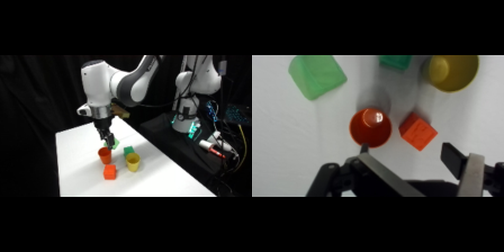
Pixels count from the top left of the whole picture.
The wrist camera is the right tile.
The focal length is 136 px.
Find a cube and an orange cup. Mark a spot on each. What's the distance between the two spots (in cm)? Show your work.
Cube: at (418, 130), depth ≈ 28.6 cm
Orange cup: at (370, 127), depth ≈ 33.5 cm
Difference across the image ≈ 10.2 cm
Depth difference = 33.5 - 28.6 = 4.9 cm
Straight-line distance = √(difference across the image² + depth difference²) = √(10.2² + 4.9²) = 11.3 cm
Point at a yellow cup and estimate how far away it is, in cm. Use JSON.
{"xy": [452, 72], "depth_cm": 28.0}
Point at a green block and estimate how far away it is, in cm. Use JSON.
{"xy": [316, 74], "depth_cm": 26.5}
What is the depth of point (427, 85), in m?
0.304
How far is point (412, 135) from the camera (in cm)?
28.9
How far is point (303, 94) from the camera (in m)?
0.317
